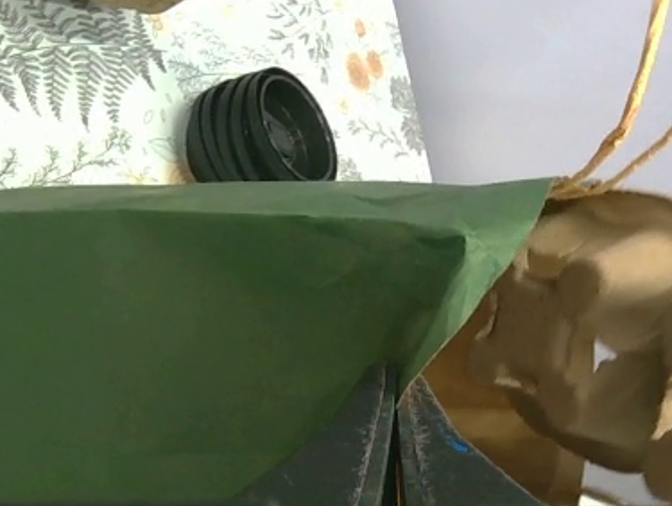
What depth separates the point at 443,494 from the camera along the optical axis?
79 mm

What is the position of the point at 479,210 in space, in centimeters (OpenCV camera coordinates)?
(2.9, -0.8, 13.9)

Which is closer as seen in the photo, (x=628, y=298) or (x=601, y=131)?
(x=628, y=298)

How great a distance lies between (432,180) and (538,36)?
0.198m

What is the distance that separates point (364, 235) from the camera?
13.9 cm

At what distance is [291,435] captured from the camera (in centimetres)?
15.0

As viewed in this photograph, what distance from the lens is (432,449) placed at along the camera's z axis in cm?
9.6

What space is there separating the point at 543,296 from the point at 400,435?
0.490ft

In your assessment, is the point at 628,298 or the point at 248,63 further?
the point at 248,63

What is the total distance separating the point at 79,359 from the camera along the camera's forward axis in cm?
17.2

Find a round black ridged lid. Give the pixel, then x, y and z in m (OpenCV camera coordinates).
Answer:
(260,131), at (-0.047, -0.076, 0.460)

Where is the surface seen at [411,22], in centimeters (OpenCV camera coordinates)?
(9.0, -26.9, 83.9)

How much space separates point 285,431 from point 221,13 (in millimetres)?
474

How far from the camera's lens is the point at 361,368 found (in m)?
0.142

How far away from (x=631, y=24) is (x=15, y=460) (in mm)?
708

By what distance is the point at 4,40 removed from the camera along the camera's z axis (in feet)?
1.346

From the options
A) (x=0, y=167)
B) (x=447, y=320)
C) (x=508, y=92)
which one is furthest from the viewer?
(x=508, y=92)

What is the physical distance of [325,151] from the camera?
0.519 metres
